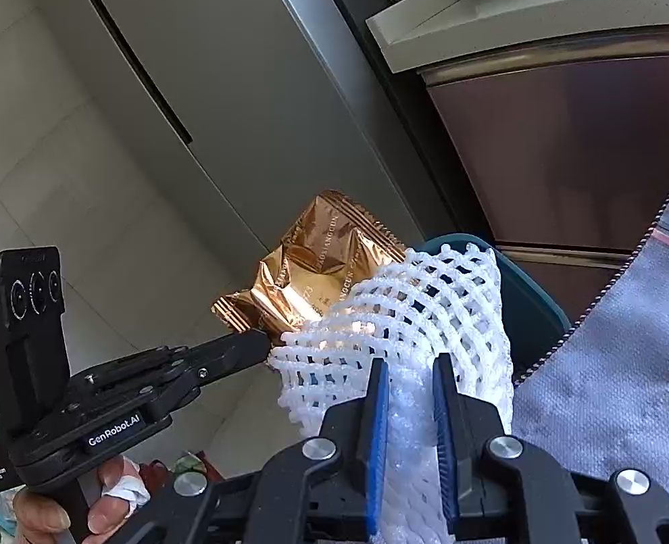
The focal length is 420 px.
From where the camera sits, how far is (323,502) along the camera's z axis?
69mm

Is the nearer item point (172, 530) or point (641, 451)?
point (172, 530)

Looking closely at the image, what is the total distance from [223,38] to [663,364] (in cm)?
63.1

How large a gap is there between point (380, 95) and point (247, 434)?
4.097ft

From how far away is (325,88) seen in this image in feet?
1.627

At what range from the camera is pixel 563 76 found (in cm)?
36.7

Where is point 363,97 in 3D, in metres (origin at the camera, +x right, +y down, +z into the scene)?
(0.033, -0.229, 0.511)

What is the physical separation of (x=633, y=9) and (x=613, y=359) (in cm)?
34.8

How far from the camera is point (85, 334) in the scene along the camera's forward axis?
1.162 metres

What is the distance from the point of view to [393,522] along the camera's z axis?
10.5 cm

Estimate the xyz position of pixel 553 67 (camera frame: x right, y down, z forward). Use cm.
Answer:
(23.0, -22.7, 36.7)

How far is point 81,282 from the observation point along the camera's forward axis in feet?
3.758

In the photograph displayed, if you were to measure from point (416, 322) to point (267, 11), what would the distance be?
0.472m

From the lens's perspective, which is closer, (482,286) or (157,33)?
(482,286)

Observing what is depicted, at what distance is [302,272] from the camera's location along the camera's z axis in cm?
22.6

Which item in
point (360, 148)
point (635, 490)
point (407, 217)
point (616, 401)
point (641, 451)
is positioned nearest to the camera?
point (635, 490)

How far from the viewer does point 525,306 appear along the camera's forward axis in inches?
11.34
